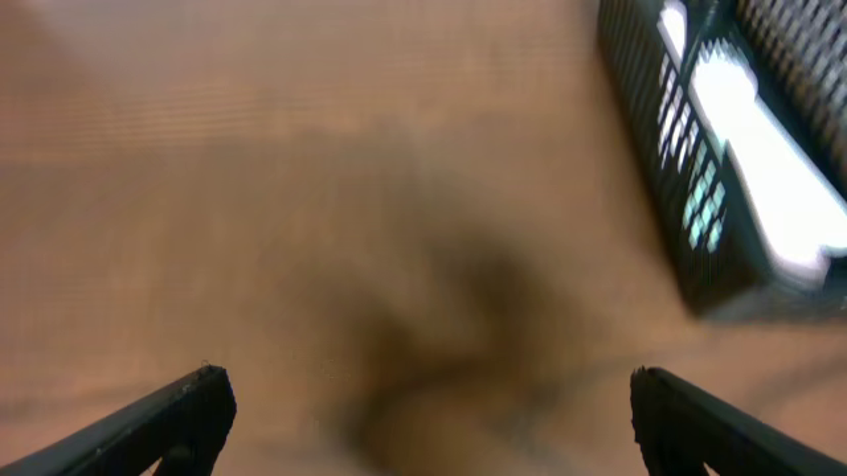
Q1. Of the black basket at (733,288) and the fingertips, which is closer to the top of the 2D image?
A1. The black basket at (733,288) is closer to the top edge than the fingertips.

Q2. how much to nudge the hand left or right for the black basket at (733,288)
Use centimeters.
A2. About 14.5 cm to the right.

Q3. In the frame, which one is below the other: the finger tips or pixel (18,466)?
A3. Pixel (18,466) appears below the finger tips in the frame.

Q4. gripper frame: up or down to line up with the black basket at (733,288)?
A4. Go down.

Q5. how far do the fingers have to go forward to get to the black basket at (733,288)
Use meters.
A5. About 0.099 m, forward only.

